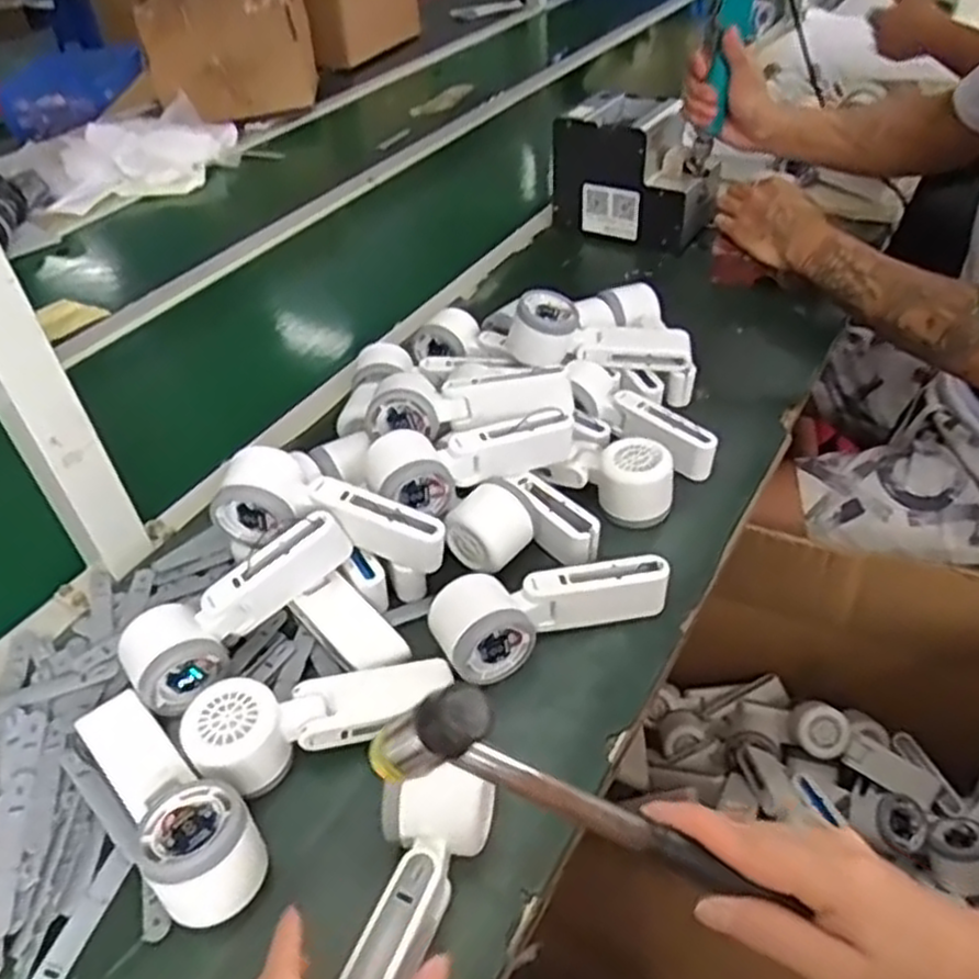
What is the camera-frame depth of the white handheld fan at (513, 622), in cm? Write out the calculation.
Edges: (440, 650), (660, 556)
Real size across the view ≈ 16.7 cm
Size in the image = √((660 − 440)² + (650 − 556)²) = 239 px
Focal length ≈ 820 px
Distance = focal length × real size / size in the image = 820 × 16.7 / 239 = 57.3 cm
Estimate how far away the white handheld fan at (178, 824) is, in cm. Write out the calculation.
Edges: (92, 710), (243, 909)
Real size across the view ≈ 14.6 cm
Size in the image = √((243 − 92)² + (909 − 710)²) = 250 px
Distance = focal length × real size / size in the image = 820 × 14.6 / 250 = 47.9 cm
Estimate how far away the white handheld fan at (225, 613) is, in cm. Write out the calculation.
Edges: (134, 690), (325, 511)
Real size across the view ≈ 17.9 cm
Size in the image = √((325 − 134)² + (690 − 511)²) = 262 px
Distance = focal length × real size / size in the image = 820 × 17.9 / 262 = 56.0 cm
